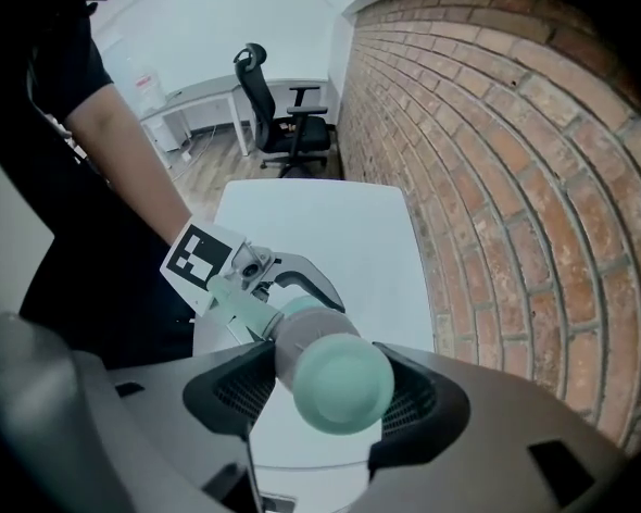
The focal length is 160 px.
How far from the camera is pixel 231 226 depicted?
432mm

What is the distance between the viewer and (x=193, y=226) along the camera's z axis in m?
0.140

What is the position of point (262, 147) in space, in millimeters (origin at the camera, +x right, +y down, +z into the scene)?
(-434, -820, 1075)

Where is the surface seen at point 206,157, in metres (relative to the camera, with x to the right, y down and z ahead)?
(-1.431, -1.271, 1.674)

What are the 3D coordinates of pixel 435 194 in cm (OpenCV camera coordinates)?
(29.9, -16.7, 36.5)

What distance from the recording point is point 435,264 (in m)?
0.368

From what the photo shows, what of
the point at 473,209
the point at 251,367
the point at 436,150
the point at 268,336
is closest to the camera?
the point at 251,367

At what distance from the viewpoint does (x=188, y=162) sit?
164.2 cm

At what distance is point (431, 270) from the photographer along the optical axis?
380 mm

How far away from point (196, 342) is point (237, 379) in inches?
15.35

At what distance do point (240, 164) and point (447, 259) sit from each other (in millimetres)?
2029

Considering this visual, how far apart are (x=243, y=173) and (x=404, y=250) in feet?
5.779

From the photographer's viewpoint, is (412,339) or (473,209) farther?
(412,339)

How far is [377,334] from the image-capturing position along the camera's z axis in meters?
0.346

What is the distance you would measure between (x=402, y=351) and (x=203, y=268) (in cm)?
17.0

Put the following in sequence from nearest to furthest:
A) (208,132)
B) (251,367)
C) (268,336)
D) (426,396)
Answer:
1. (426,396)
2. (251,367)
3. (268,336)
4. (208,132)

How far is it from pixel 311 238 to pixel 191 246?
313 mm

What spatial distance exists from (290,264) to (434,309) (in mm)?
388

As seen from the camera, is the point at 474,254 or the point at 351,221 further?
the point at 351,221

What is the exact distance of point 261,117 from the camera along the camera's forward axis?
92.1 cm

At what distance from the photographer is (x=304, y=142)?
1.076m

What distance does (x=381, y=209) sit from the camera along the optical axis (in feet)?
1.587
